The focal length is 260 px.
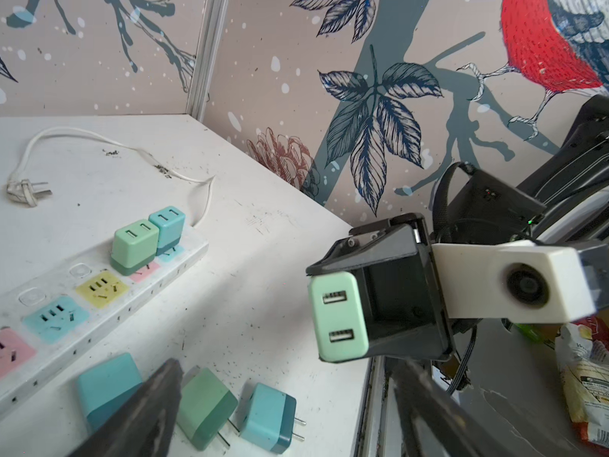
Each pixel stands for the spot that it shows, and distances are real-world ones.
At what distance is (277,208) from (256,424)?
1.343ft

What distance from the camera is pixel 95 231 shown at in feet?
1.073

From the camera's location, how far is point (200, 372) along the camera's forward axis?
0.243 m

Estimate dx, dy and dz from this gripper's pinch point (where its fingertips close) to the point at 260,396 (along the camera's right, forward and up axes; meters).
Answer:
(-0.037, 0.158, -0.105)

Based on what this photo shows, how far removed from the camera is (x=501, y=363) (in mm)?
521

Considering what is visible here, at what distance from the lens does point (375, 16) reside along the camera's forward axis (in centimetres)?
55.2

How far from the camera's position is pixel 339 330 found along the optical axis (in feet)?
0.444

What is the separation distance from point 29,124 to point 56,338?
432 mm

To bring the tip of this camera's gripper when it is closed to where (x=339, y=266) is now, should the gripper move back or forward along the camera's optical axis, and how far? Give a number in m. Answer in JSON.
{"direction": "forward", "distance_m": 0.060}

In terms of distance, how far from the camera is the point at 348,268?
159mm

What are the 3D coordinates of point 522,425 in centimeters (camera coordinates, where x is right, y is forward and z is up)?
(33.2, 42.5, -28.2)

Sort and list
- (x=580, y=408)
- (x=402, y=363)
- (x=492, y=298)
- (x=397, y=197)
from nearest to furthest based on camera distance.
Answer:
(x=402, y=363), (x=492, y=298), (x=580, y=408), (x=397, y=197)

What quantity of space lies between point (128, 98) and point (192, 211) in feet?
1.336

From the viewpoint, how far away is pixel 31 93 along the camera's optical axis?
0.444m

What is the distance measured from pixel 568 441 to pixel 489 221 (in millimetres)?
466

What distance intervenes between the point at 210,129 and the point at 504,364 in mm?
934

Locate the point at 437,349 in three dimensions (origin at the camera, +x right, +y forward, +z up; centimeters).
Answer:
(8.5, 17.5, -7.3)

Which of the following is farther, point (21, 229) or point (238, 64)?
point (238, 64)

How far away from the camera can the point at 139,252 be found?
0.267 metres

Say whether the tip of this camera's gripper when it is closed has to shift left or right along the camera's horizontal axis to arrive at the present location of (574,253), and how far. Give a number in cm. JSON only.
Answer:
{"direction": "right", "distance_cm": 13.1}

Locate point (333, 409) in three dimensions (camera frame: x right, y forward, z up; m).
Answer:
(0.032, 0.306, -0.197)

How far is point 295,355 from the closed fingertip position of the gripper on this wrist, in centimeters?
26.1

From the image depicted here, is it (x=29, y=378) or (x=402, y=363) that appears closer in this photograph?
(x=402, y=363)

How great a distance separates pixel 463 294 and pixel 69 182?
1.678 feet

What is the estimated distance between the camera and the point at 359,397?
334 millimetres

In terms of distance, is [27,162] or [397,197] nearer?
[27,162]

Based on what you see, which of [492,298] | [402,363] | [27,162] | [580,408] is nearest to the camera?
[402,363]
